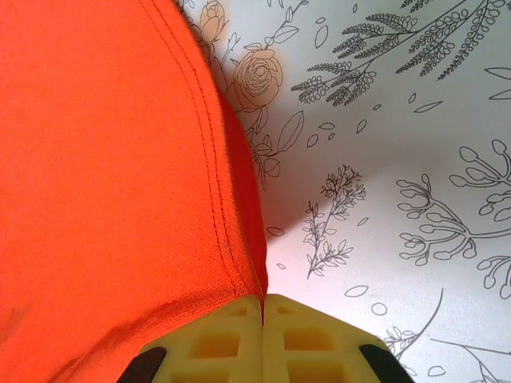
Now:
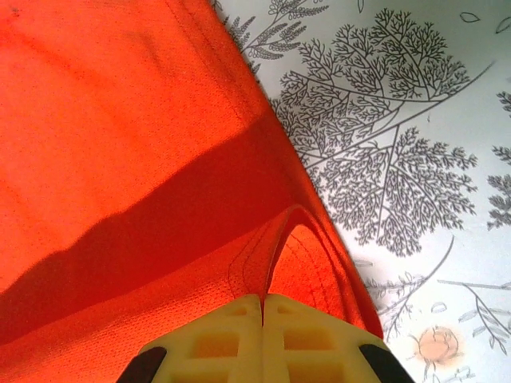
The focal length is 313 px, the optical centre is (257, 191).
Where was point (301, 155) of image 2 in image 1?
out of view
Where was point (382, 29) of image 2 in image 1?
out of view
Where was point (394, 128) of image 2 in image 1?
out of view
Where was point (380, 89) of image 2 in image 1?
out of view
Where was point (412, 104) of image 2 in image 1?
out of view
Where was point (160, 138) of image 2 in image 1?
out of view
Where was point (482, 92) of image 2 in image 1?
out of view
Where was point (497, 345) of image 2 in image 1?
out of view
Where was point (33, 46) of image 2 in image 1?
out of view
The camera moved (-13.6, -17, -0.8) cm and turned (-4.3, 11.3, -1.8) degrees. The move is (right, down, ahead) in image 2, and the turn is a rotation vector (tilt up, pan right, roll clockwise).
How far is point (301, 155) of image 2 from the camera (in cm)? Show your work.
In image 1: out of view, so can't triangulate
Depth by eye ≈ 15.4 cm
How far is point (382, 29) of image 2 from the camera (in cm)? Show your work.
In image 1: out of view, so can't triangulate
Depth by eye ≈ 13.0 cm
